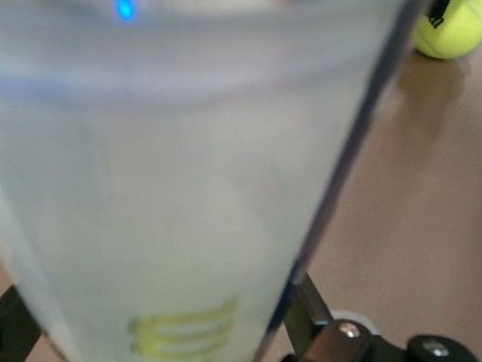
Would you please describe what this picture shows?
A blurry, translucent cup-like object with a yellow-green marking fills much of the view, with black gripper parts below it and a tennis ball on a brownish surface at the upper right.
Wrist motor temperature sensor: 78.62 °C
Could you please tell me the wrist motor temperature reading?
The wrist motor temperature reads 78.62 °C.
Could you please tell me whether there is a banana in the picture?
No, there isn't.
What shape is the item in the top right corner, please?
Round, like a sphere.
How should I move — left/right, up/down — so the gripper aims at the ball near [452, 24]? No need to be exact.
26 centimetres right / 15 centimetres up
